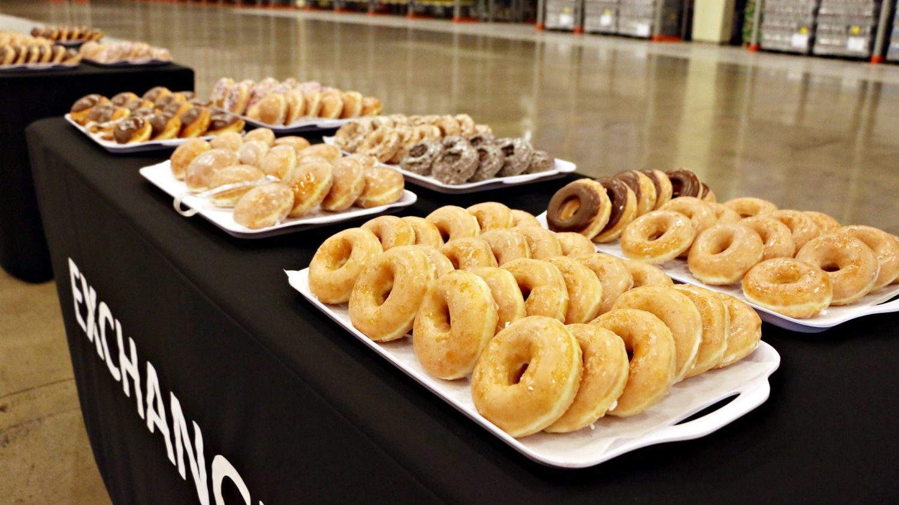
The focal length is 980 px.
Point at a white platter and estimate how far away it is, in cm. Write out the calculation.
Pixel: (609, 427)
Opposite edges: (292, 287), (763, 402)
Apparent size = √((763 - 292)² + (402 - 287)²) = 485 px
Real size ≈ 41.0 cm
Distance = focal length × real size / apparent size = 980 × 41.0 / 485 = 82.8 cm
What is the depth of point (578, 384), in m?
0.799
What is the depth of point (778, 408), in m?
0.867
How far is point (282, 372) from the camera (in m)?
0.934
